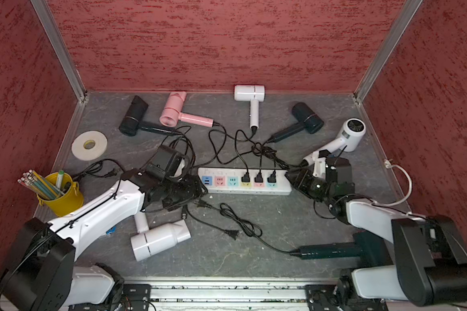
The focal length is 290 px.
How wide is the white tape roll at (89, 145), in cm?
12.2
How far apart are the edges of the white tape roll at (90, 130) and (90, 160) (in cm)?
12.3
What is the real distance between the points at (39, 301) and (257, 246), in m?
0.59
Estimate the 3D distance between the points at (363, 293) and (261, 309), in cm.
25.5
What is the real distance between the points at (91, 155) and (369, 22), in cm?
107.6
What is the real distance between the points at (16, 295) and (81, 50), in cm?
87.9
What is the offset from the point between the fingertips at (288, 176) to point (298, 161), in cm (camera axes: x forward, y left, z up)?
8.5, -5.6, 3.6
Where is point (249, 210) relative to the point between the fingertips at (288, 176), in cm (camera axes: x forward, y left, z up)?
-2.3, 13.0, -10.2
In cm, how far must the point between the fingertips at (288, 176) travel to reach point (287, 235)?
17.8
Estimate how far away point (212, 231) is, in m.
0.87
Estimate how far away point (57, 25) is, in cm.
101.7
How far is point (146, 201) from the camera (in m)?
0.61
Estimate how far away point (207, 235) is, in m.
0.86
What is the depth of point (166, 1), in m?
0.94
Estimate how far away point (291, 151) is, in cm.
105.3
